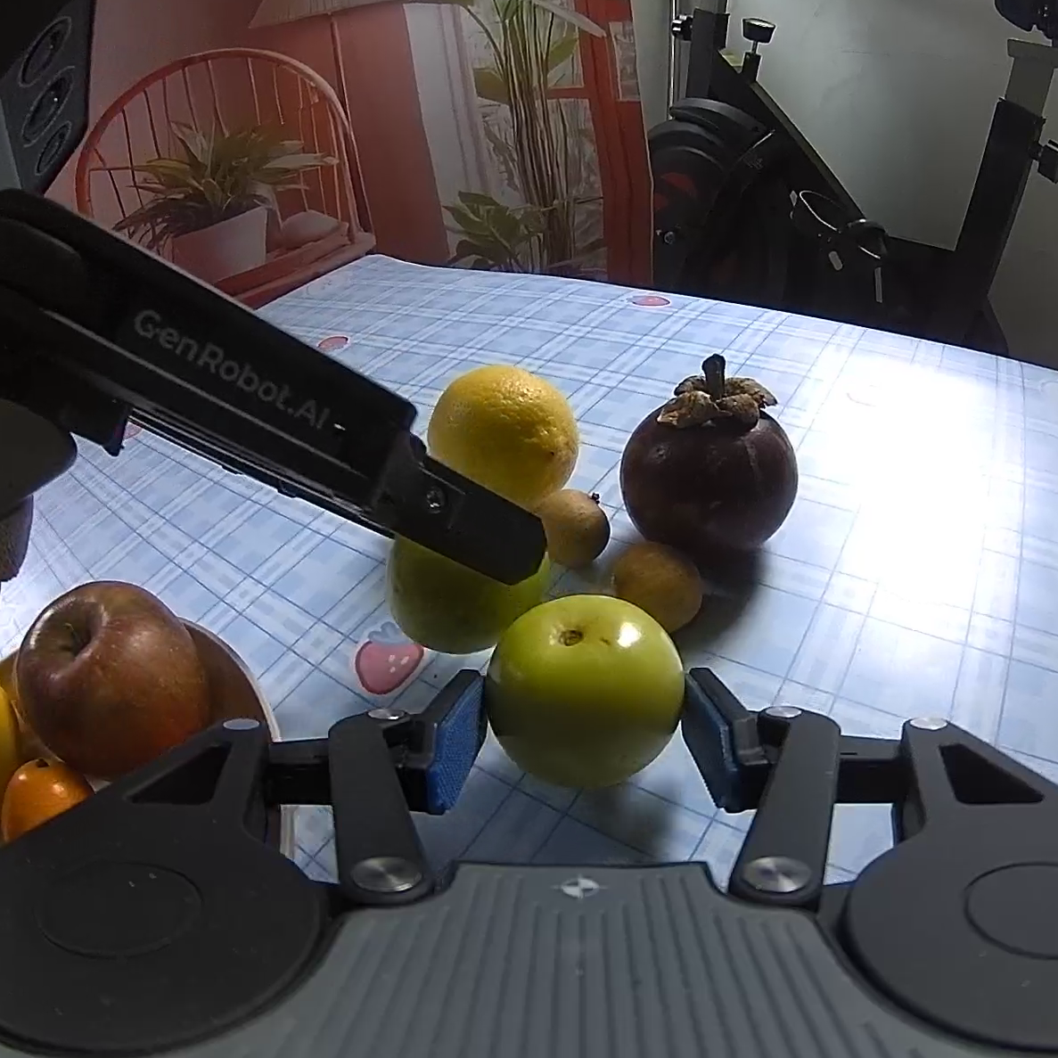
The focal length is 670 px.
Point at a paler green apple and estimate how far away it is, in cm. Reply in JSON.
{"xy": [582, 677], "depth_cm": 12.3}
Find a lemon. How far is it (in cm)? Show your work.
Pixel: (503, 428)
Opposite edges: (442, 394), (574, 465)
Size in pixels = √((574 − 442)² + (465 − 394)²) = 150 px
Real size ≈ 5.6 cm
Distance = focal length × real size ÷ size in pixels = 670 × 5.6 ÷ 150 = 25.0 cm
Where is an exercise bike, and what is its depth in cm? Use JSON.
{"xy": [755, 223], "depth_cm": 101.4}
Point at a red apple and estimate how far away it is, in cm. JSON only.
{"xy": [111, 685], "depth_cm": 13.9}
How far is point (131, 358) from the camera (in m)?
0.075
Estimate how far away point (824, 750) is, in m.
0.085
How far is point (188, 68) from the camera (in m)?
0.603
